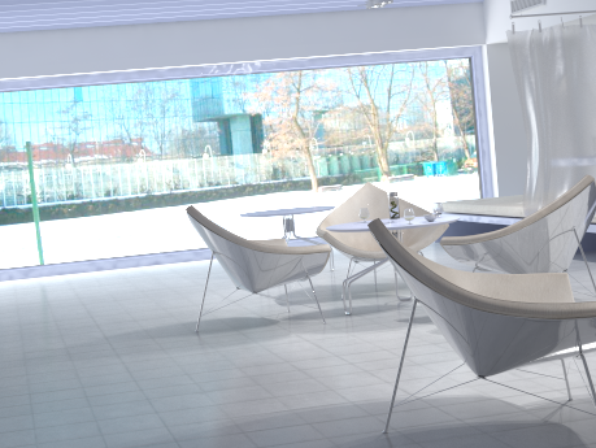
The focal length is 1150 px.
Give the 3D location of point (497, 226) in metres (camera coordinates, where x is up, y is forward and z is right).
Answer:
(-0.02, 11.84, 2.02)

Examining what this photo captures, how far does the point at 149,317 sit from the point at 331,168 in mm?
6481

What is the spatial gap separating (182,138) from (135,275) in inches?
121

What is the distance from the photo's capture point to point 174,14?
11.2m

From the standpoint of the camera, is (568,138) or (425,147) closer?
(568,138)

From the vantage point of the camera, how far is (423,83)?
14.2 metres

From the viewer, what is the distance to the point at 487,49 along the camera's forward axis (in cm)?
1245

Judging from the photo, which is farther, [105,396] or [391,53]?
[391,53]

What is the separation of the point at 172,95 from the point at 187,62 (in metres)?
1.79

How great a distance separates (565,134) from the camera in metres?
9.63

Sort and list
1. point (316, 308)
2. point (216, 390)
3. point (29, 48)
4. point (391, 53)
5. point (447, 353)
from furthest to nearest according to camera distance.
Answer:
1. point (391, 53)
2. point (29, 48)
3. point (316, 308)
4. point (447, 353)
5. point (216, 390)

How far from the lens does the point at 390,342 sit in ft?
19.7

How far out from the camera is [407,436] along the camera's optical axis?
13.2ft

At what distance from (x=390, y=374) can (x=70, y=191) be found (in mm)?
8591

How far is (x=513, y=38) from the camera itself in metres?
9.50

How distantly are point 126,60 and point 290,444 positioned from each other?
7987mm

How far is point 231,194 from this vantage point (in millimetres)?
13606

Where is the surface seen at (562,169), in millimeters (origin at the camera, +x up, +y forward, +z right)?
(452, 9645, 2178)

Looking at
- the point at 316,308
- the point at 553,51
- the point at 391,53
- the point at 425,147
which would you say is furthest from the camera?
the point at 425,147

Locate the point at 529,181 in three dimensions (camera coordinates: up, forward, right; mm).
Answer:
(355, 9620, 1898)

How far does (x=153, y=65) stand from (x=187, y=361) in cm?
618

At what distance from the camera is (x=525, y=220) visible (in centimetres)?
625
